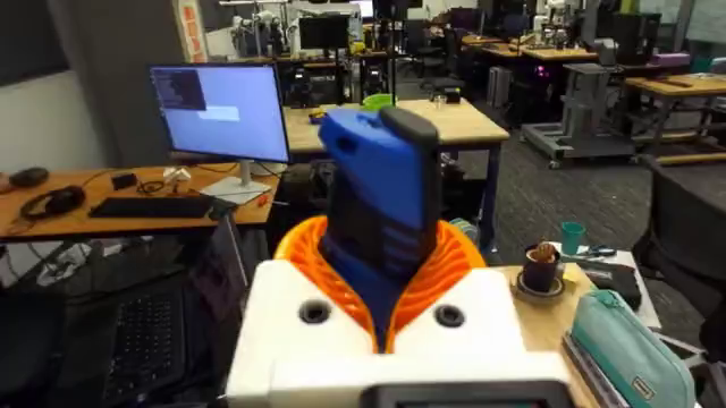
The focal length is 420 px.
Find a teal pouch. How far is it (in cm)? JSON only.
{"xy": [630, 339], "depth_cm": 66.2}
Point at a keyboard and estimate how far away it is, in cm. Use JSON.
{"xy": [149, 209], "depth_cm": 160.6}
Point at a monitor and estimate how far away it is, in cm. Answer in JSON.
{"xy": [221, 113], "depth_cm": 160.3}
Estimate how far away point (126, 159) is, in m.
3.39
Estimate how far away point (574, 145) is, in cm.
389.4
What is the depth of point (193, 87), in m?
1.60
